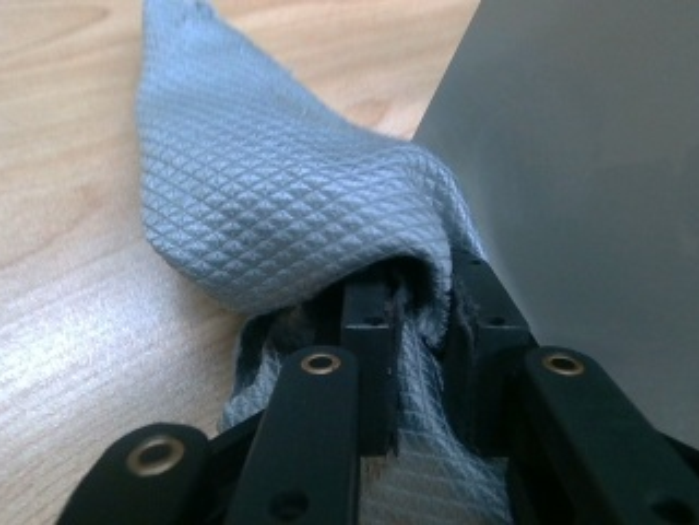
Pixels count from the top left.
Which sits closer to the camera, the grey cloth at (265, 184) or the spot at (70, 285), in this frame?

The grey cloth at (265, 184)

